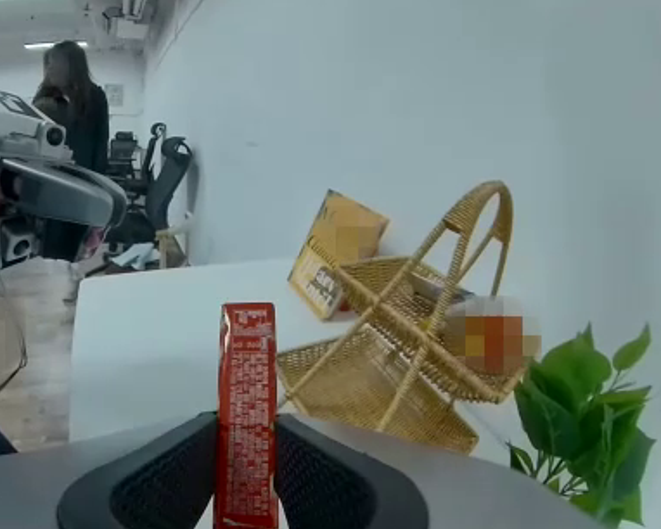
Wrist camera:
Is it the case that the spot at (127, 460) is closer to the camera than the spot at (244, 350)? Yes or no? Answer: yes
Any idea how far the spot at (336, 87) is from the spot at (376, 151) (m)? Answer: Somewhere around 0.237m.
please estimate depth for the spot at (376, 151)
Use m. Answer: Around 0.598m.
